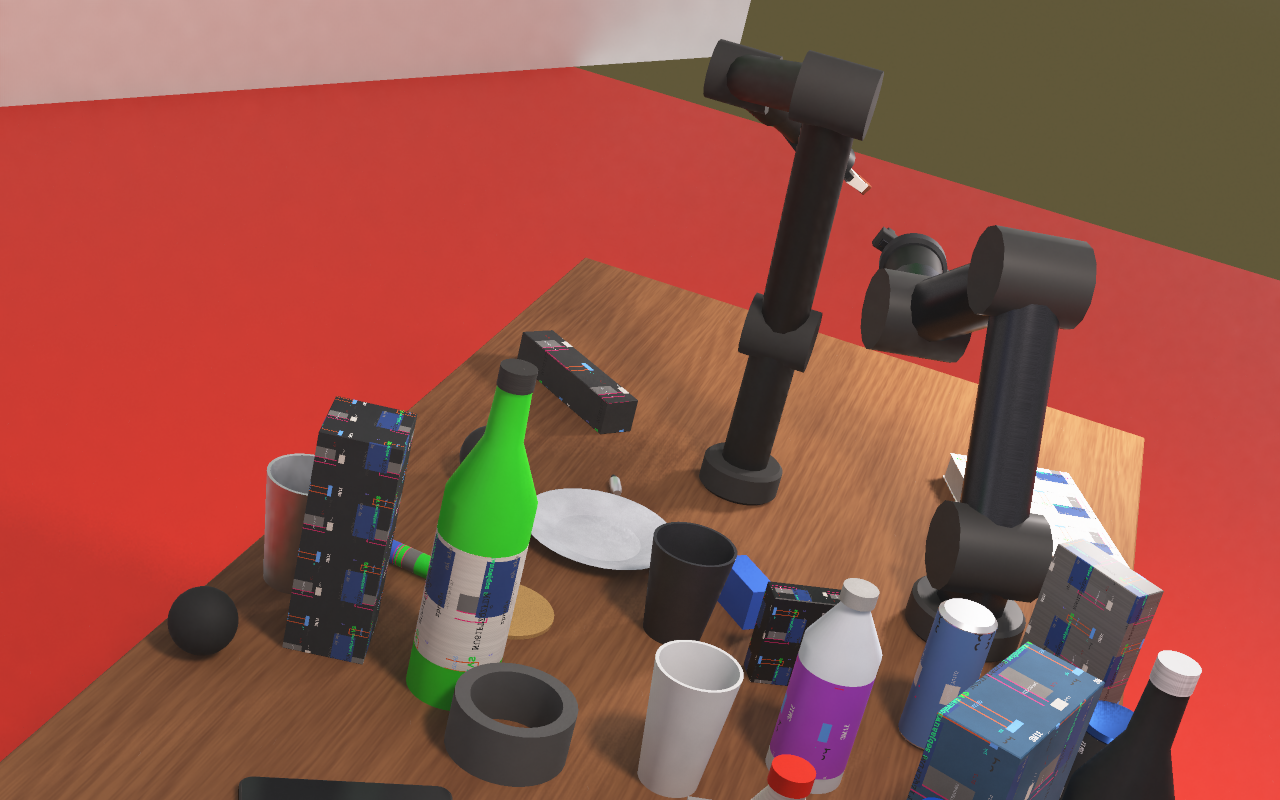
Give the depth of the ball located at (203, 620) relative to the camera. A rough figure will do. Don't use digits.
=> Five feet
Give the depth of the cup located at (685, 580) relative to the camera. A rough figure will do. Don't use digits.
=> Five feet
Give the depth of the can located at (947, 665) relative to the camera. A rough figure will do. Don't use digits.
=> Five feet
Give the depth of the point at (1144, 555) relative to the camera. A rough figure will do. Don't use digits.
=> Twelve feet
